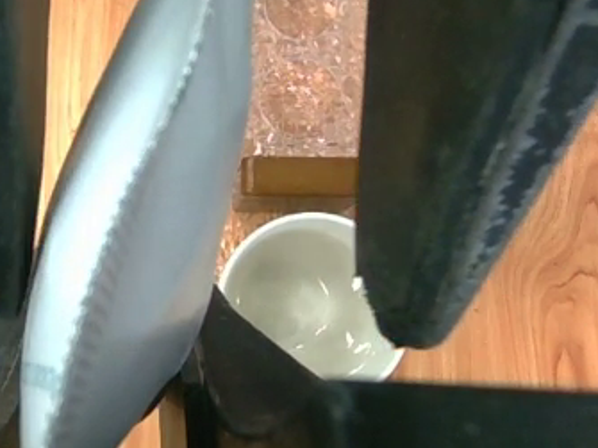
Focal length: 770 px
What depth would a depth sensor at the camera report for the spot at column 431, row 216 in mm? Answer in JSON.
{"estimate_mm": 68}
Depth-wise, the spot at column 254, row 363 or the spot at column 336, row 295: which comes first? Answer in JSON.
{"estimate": "spot at column 254, row 363"}
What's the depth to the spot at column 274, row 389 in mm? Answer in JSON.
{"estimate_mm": 84}
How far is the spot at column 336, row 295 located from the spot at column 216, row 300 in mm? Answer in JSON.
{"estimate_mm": 284}
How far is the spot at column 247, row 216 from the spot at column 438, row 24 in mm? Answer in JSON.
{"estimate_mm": 342}
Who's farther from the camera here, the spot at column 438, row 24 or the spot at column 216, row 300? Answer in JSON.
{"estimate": "spot at column 216, row 300"}
